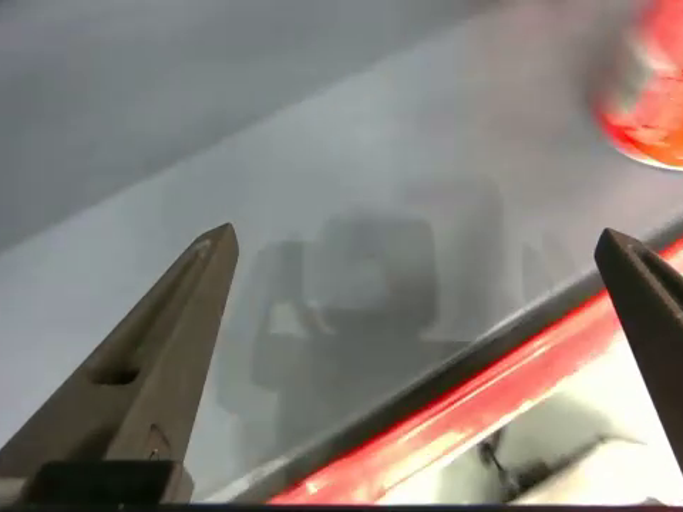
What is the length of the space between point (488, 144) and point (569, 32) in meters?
0.080

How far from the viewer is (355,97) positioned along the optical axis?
0.750 feet

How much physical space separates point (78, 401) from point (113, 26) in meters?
0.259

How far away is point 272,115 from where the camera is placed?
0.759 ft

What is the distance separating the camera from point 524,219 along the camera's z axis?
0.191 m

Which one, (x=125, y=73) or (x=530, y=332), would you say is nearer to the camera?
(x=530, y=332)

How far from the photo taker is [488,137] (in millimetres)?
209

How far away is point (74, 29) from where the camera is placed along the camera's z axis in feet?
0.900

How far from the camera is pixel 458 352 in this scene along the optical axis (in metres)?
0.175

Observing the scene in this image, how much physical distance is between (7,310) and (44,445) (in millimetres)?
171

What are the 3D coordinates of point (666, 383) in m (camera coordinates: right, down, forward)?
(0.066, 0.026, 0.088)

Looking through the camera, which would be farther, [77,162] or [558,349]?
[77,162]

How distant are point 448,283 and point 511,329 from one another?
3.0cm

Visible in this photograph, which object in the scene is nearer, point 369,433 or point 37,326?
point 369,433

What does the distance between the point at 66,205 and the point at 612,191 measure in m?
0.244

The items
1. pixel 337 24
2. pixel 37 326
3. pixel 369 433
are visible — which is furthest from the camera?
pixel 337 24

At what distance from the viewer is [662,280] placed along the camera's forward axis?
0.320ft

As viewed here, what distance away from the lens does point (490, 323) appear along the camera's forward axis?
0.577 ft

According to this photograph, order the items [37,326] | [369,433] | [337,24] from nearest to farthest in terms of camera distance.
[369,433], [37,326], [337,24]

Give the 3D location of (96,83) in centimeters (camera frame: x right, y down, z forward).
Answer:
(-12.6, -9.0, 25.6)

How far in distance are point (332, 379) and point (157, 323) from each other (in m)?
0.097

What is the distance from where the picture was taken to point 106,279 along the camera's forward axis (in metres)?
0.210

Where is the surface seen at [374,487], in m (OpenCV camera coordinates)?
(0.013, 0.091, 0.182)
